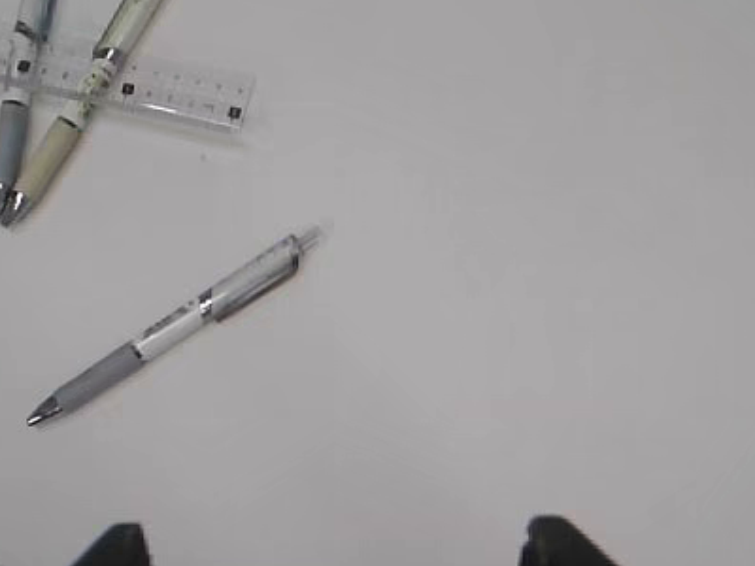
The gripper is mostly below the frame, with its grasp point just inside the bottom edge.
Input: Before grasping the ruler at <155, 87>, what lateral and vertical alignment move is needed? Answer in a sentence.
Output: Getting the TCP in line with the ruler at <155, 87> takes 71 millimeters left and 9 millimeters up.
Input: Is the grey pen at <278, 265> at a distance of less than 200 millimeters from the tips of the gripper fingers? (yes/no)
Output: No.
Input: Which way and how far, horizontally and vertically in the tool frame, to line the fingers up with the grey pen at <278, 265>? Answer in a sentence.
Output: Aligning the claw with the grey pen at <278, 265> in the end effector's frame takes 17 millimeters left and 58 millimeters down.
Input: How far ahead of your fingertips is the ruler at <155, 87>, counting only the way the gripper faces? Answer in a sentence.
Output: The approach-axis offset between the TCP and the ruler at <155, 87> is 332 millimeters.
